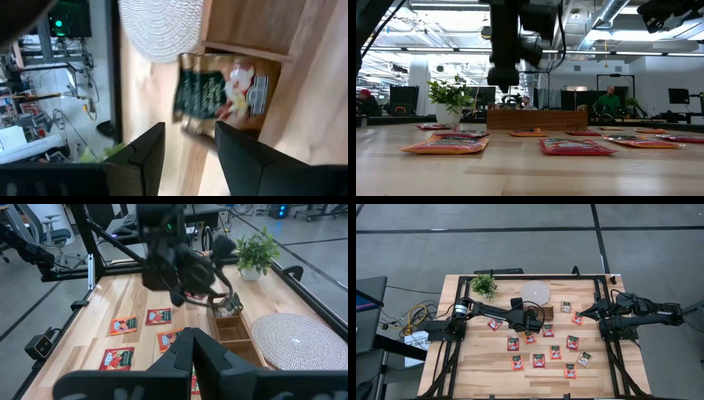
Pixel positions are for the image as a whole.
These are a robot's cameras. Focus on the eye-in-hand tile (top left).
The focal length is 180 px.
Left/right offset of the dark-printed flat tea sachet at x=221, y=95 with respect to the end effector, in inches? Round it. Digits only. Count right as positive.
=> 1
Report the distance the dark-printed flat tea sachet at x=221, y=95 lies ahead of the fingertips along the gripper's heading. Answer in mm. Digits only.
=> 42
